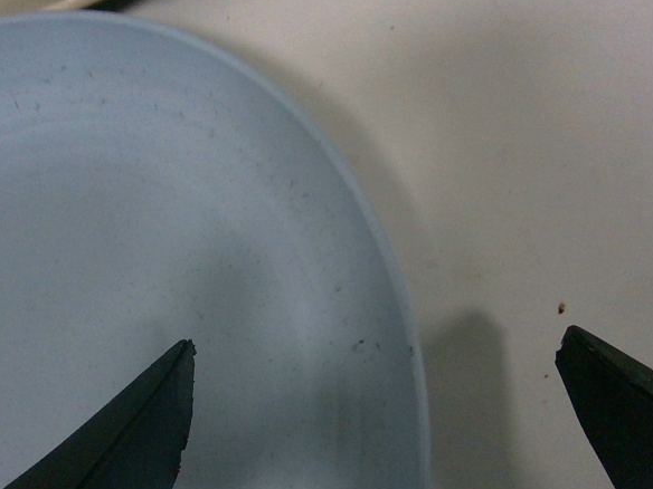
What is the depth value of point (276, 392)?
A) 5 in B) 3 in
Answer: A
please estimate depth for point (382, 5)
A) 24 in B) 6 in C) 12 in
Answer: B
how far apart point (602, 336) and point (601, 17)
Give it in inches. No need to be exact.
Answer: 4 in
